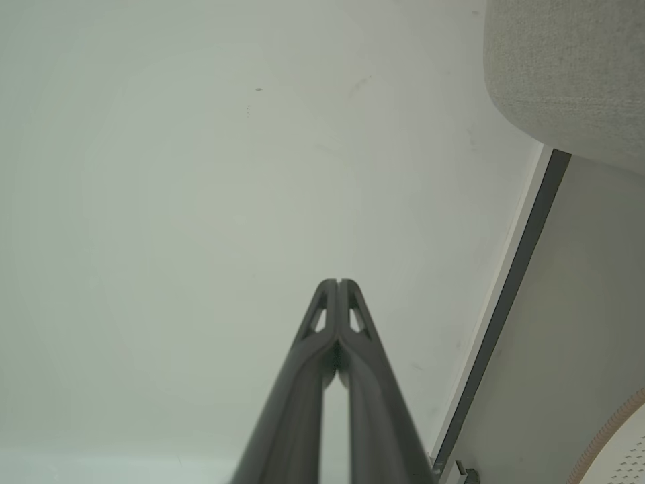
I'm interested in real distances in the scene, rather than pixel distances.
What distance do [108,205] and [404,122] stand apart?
576mm

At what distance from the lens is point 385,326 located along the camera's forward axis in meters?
0.785

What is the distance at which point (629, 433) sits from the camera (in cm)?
33.5

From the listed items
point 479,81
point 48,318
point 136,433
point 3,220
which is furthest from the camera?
point 136,433

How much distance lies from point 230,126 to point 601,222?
66.9cm

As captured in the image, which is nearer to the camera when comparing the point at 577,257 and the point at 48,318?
the point at 577,257

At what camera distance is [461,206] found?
0.666 metres

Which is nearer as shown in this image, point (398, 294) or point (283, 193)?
point (283, 193)

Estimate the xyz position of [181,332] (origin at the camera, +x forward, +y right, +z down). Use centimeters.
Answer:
(78.4, -33.3, 21.4)

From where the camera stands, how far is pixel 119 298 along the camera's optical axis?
2.429ft

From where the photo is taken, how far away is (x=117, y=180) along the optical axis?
63.5cm

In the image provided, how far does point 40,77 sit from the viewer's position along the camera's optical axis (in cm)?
56.3

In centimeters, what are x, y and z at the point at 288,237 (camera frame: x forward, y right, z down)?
(68.8, -7.0, -0.8)

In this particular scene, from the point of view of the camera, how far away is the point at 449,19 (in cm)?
53.6

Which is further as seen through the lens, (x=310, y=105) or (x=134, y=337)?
(x=134, y=337)

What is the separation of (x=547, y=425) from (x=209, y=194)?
818 mm

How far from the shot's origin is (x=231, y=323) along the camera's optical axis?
2.543ft

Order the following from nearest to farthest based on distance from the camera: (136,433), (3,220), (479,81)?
(479,81) < (3,220) < (136,433)

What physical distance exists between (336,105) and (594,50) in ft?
1.425

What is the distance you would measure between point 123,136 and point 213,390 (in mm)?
639

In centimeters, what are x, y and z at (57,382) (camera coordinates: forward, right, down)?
(83.8, -68.2, 36.1)

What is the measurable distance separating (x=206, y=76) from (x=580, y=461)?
78.3 centimetres

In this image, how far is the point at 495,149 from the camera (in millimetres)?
622
